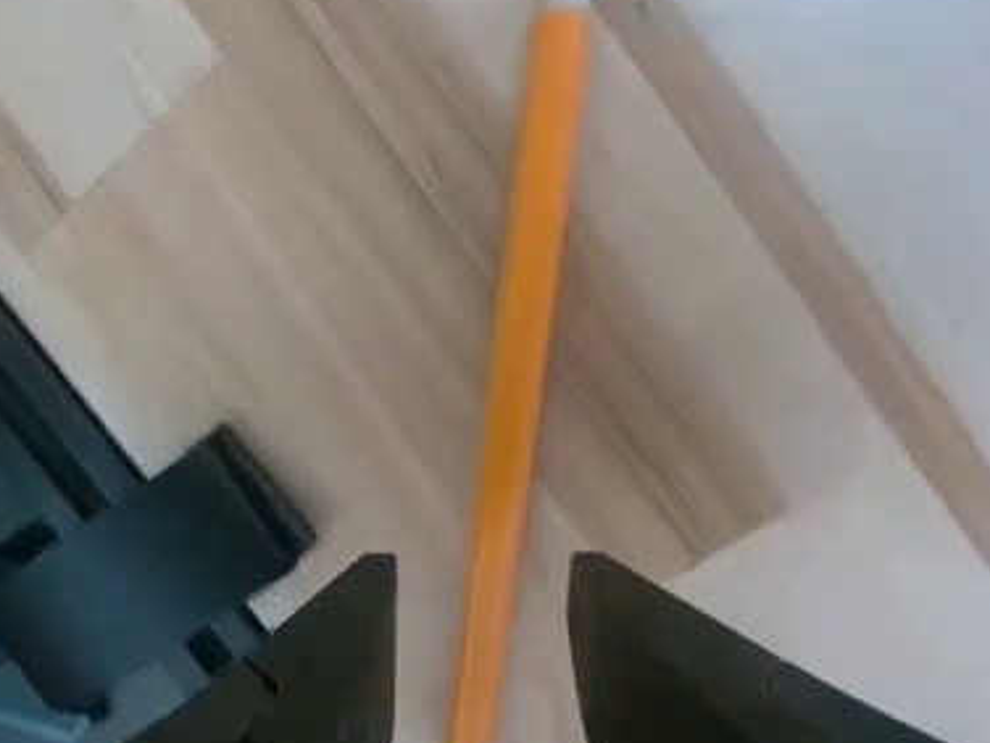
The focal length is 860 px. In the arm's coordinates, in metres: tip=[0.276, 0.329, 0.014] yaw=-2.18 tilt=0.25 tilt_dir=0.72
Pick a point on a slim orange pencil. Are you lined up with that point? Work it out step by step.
Slim orange pencil: at (509, 412)
Where the gripper would land: (507, 526)
Offset right in the picture: about -0.001 m
Offset up in the picture: about 0.017 m
Picture right, in the arm's axes = (cos(yaw), sin(yaw)) = (cos(-2.18), sin(-2.18)) = (-0.572, -0.820)
Picture up, in the arm's axes = (-sin(yaw), cos(yaw)) = (0.820, -0.572)
Move = offset right * picture right + offset up * picture up = -0.001 * (-0.572, -0.820) + 0.017 * (0.820, -0.572) = (0.015, -0.009) m
Goal = tip + move = (0.276, 0.329) + (0.015, -0.009) = (0.291, 0.320) m
Distance to move = sqrt(0.015^2 + (-0.009)^2) = 0.017 m
Lined up (within 0.02 m)? 0.017 < 0.02, so yes
